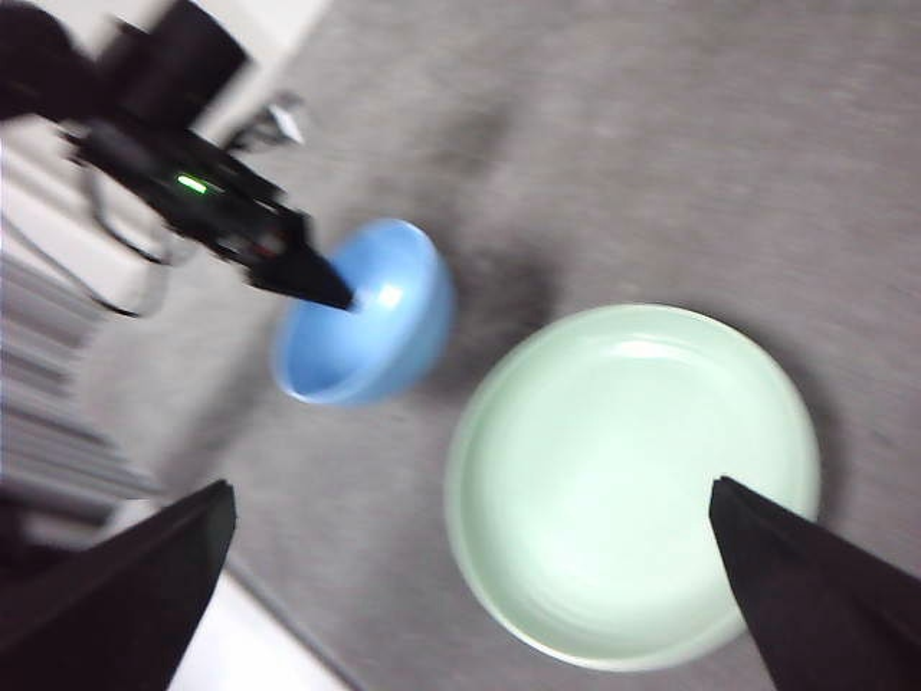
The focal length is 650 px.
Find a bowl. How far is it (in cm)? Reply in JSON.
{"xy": [361, 324], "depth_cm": 48.9}
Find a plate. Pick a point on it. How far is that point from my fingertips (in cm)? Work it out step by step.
Where the fingertips would meet: at (477, 499), depth ≈ 12.3 cm
Plate: at (633, 477), depth ≈ 36.9 cm
Forward = object depth - fingertip depth = 36.9 - 12.3 = 24.6 cm
Right of the fingertips ≈ 9.1 cm
Down from the fingertips ≈ 4.6 cm
Straight-line distance = sqrt(forward^2 + right^2 + down^2) = sqrt(24.6^2 + 9.1^2 + 4.6^2) = 26.6 cm
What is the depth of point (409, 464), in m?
0.456
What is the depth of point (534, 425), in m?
0.409
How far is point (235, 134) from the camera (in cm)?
44.1
